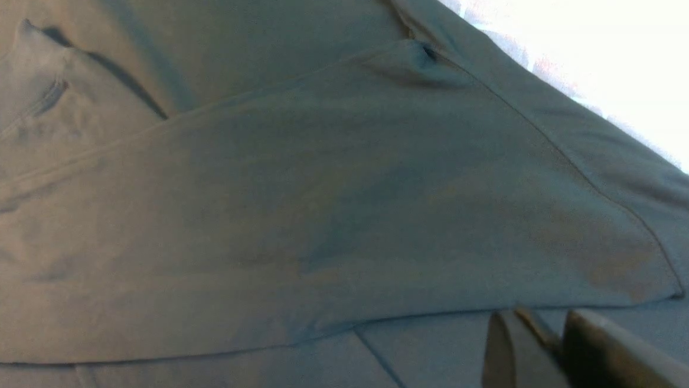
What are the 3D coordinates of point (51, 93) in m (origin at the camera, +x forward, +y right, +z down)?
(0.395, -0.214, -0.073)

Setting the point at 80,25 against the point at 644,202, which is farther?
the point at 80,25

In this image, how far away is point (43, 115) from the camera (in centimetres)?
39.2

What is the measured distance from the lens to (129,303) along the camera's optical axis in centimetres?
35.2

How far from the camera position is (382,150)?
0.35 m

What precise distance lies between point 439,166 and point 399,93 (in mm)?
55

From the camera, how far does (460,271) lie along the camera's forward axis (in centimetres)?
32.4

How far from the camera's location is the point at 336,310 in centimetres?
33.1

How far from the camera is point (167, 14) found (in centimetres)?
39.3

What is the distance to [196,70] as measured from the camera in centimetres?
38.0

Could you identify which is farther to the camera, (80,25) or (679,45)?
(80,25)

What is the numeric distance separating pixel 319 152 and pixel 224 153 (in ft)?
0.22

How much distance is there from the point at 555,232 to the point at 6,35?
16.51 inches

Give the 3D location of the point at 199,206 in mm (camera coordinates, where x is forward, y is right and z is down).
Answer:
(359, -97, 9)

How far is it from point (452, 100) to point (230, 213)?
162mm

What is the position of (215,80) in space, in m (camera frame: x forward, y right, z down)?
(0.376, -0.090, -0.079)

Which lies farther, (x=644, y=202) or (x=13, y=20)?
(x=13, y=20)

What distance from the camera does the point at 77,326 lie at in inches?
13.96

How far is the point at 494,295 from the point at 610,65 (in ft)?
0.52

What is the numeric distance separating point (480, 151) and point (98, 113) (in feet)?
0.88

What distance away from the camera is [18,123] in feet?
1.29
